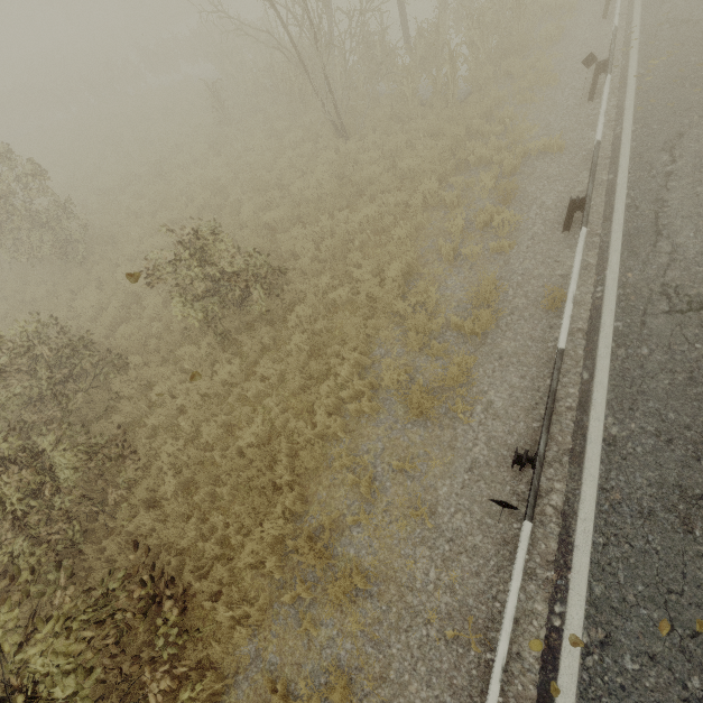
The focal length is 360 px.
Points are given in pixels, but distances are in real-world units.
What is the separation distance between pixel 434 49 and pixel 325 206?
25.4 ft

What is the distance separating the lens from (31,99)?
2495 centimetres

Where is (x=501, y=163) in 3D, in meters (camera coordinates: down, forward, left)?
(-4.73, 8.99, -3.77)

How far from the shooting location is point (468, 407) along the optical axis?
5719mm

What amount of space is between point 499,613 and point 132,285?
11499mm

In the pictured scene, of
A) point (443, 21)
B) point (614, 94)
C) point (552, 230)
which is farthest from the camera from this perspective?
point (443, 21)

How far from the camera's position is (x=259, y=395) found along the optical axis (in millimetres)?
7345

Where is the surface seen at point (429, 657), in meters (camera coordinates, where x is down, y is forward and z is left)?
(3.70, 4.36, -0.95)

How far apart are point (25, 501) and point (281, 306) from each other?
554 cm

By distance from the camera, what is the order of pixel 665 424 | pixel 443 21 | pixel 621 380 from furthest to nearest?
pixel 443 21 > pixel 621 380 > pixel 665 424

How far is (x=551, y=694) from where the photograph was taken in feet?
12.6

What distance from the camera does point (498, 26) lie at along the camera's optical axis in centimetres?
1187

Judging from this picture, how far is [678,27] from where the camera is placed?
971 centimetres

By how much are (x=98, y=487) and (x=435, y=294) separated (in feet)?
24.9

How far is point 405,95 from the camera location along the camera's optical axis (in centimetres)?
1127

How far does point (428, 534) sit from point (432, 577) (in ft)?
1.70

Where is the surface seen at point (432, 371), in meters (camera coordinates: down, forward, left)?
(0.36, 6.42, -1.44)

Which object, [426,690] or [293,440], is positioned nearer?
[426,690]

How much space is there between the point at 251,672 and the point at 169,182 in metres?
15.3

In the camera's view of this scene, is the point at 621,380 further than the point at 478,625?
Yes

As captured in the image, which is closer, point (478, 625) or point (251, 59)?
point (478, 625)

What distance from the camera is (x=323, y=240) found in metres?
9.66

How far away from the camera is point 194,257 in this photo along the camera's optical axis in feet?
23.3
